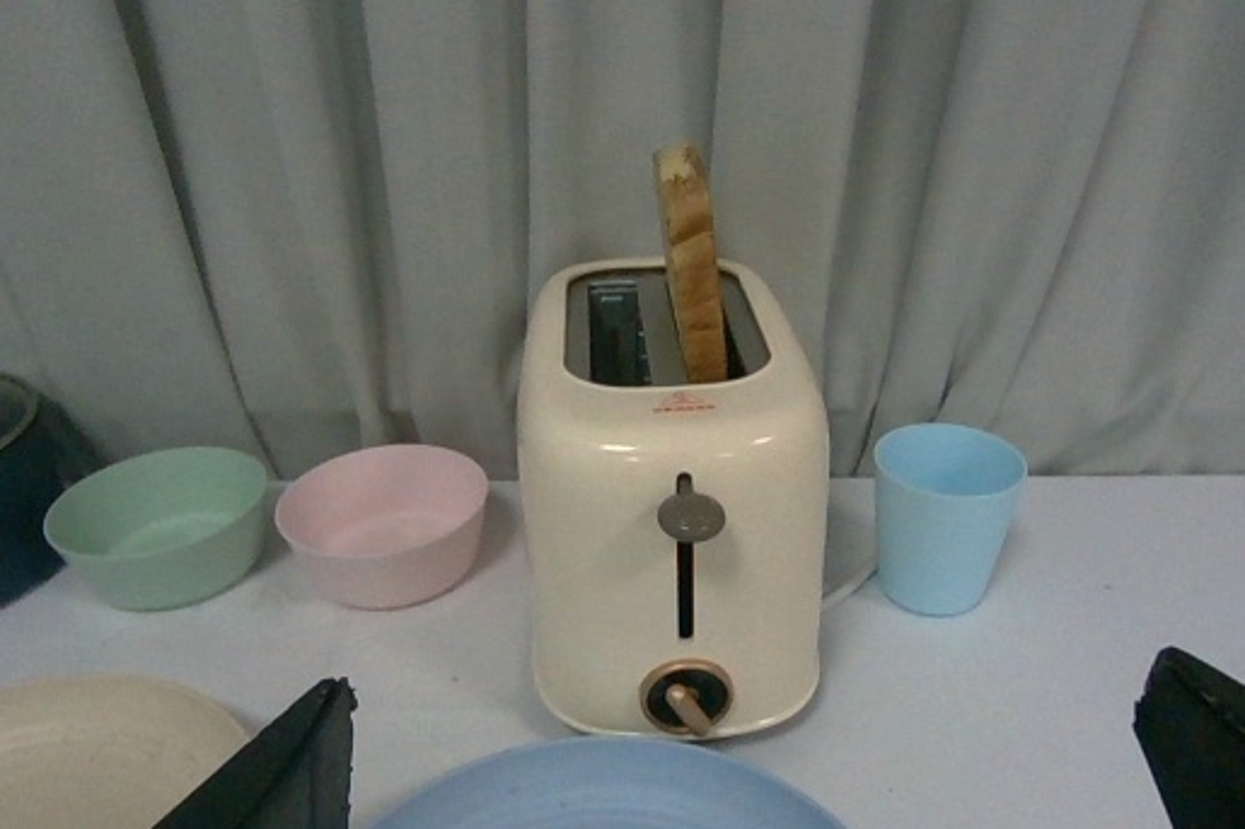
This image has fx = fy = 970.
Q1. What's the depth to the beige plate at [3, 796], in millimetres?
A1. 410 millimetres

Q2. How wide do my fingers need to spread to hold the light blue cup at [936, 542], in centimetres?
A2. 6.6 centimetres

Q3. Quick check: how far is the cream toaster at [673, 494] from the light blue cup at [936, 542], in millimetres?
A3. 185 millimetres

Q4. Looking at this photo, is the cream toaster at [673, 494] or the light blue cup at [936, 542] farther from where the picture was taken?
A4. The light blue cup

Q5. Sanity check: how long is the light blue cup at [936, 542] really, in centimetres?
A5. 10.1 centimetres

